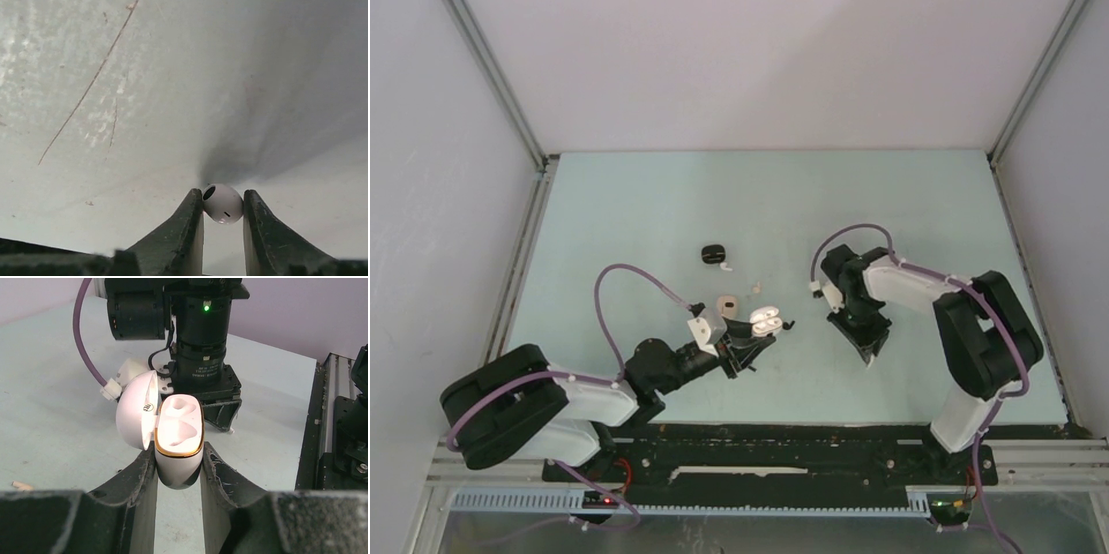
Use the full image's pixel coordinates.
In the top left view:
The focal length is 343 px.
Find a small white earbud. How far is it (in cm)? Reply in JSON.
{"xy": [222, 204], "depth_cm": 14.5}
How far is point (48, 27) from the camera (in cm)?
8.7
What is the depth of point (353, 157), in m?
0.14
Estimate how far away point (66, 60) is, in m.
0.10
